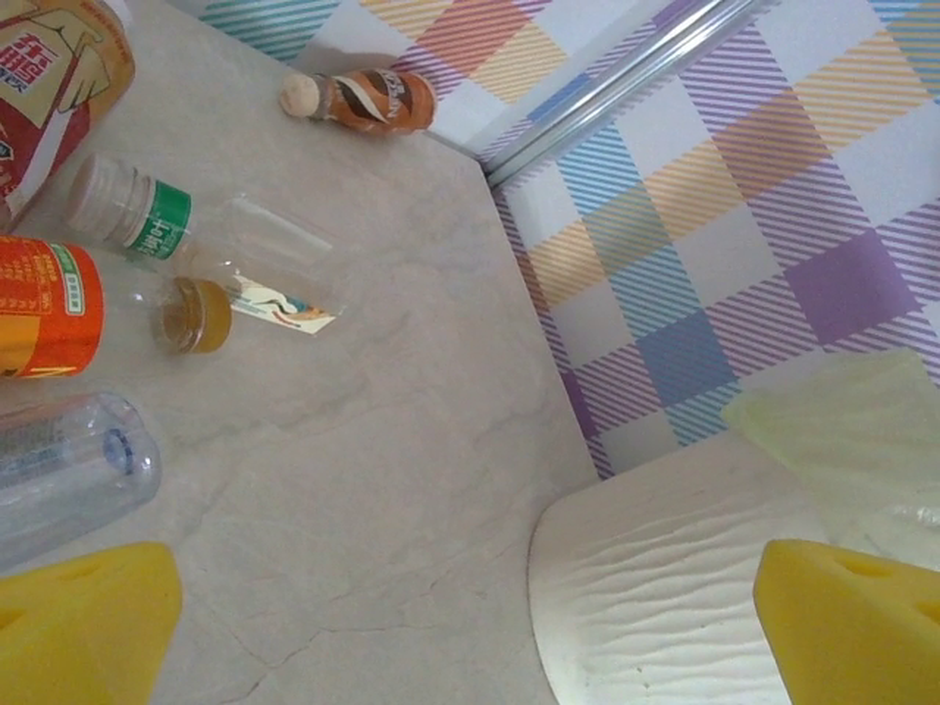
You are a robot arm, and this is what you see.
Should I advise someone starting from the orange-label bottle @ x=50, y=282 to search to the right in the image for the brown bottle @ x=376, y=102? Format: JSON
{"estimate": "yes"}
If something were placed exactly halfway between the brown bottle @ x=376, y=102 and the orange-label bottle @ x=50, y=282, would it appear to the left of the brown bottle @ x=376, y=102? Format: JSON
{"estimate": "yes"}
If the photo is trimmed a little at a time from the bottom, which of the brown bottle @ x=376, y=102 or the orange-label bottle @ x=50, y=282 gets cut off first? Format: JSON
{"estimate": "the orange-label bottle"}
When rendering a z-buffer whose values increase with distance from the camera, which has the larger value, the brown bottle @ x=376, y=102 or the orange-label bottle @ x=50, y=282? Format: JSON
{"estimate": "the brown bottle"}
